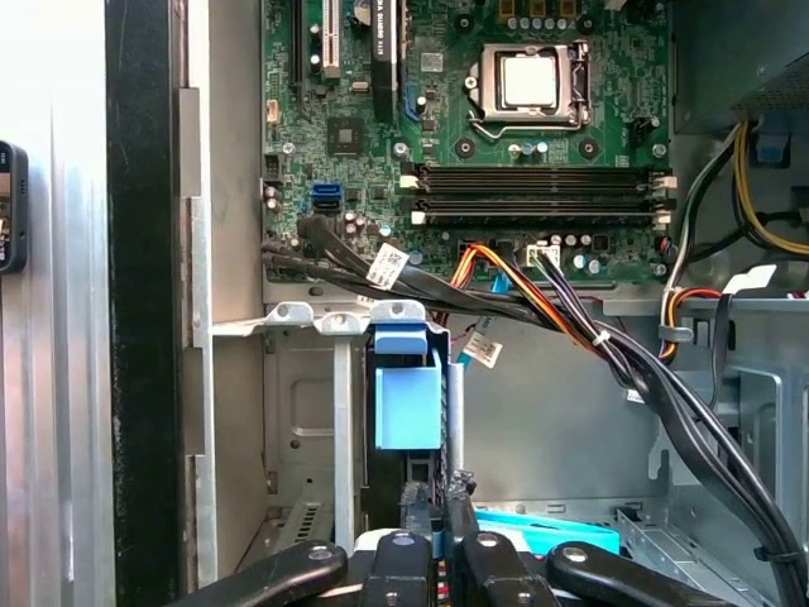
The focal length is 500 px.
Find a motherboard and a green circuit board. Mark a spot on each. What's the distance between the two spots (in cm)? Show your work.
Motherboard: at (436, 125), depth ~ 29.7 cm
Green circuit board: at (627, 51), depth ~ 30.0 cm
Gap in the image plane ~ 12.5 cm
Depth gap = 30.0 - 29.7 = 0.3 cm
Total distance = sqrt(gap in the image plane**2 + depth gap**2) = sqrt(12.5**2 + 0.3**2) = 12.5 cm
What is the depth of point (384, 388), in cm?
15.8
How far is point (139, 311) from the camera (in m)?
0.14
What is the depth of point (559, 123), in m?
0.30
